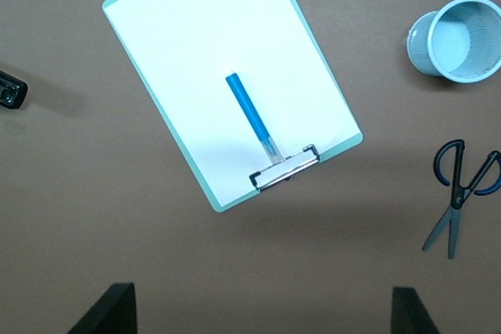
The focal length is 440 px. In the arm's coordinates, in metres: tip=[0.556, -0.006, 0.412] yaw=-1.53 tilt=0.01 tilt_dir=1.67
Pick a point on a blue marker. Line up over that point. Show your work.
Blue marker: at (238, 87)
Going straight down, the gripper lands at: (288, 148)
Gap right in the picture: about -0.063 m
Gap up in the picture: about 0.081 m
Picture right, in the arm's axes = (cos(yaw), sin(yaw)) = (cos(-1.53), sin(-1.53)) = (0.041, -0.999)
Picture up, in the arm's axes = (-sin(yaw), cos(yaw)) = (0.999, 0.041)
Move = gap right * picture right + gap up * picture up = -0.063 * (0.041, -0.999) + 0.081 * (0.999, 0.041) = (0.078, 0.066) m
New position = tip + move = (0.556, -0.006) + (0.078, 0.066) = (0.634, 0.060) m
Distance to move = sqrt(0.078^2 + 0.066^2) = 0.102 m
Lined up to begin with (within 0.02 m)? 0.102 >= 0.02, so no
